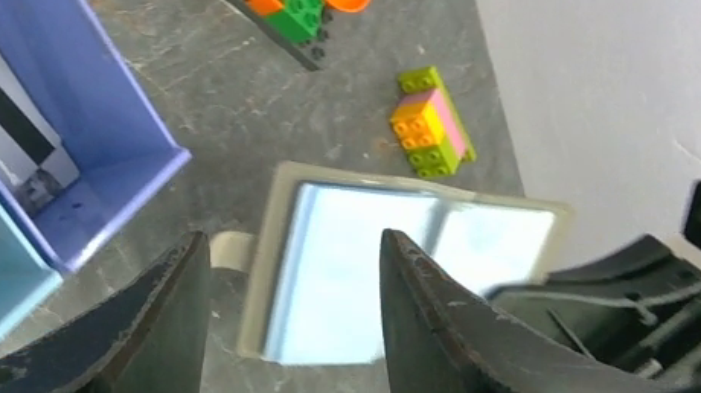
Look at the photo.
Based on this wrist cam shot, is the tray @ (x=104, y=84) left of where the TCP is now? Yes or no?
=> yes
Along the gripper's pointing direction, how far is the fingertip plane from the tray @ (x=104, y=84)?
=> approximately 0.12 m
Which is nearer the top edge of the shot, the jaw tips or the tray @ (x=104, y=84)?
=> the tray @ (x=104, y=84)
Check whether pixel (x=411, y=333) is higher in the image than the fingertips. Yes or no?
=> no
